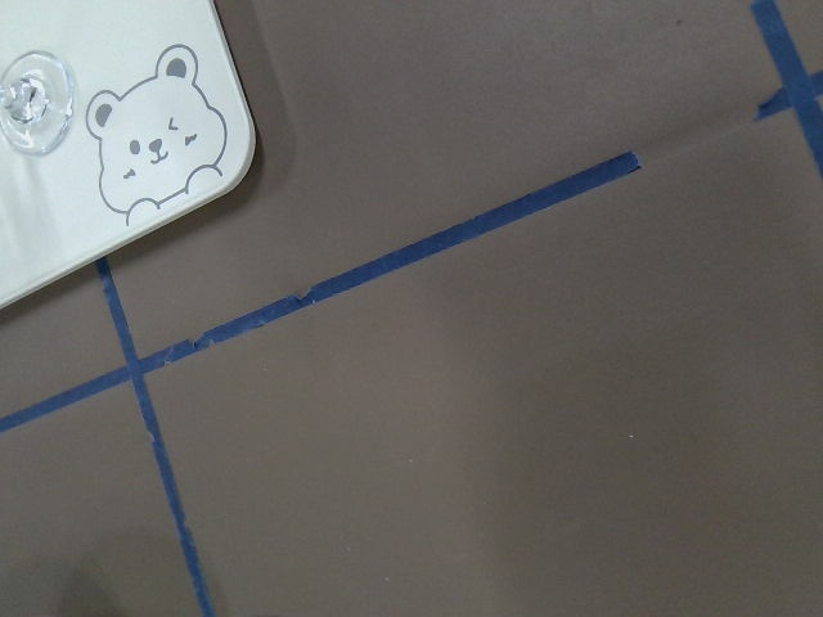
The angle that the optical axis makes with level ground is 71°.
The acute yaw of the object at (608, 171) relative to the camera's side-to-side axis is 20°.
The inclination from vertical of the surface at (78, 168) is 89°.
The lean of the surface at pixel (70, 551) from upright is 90°.
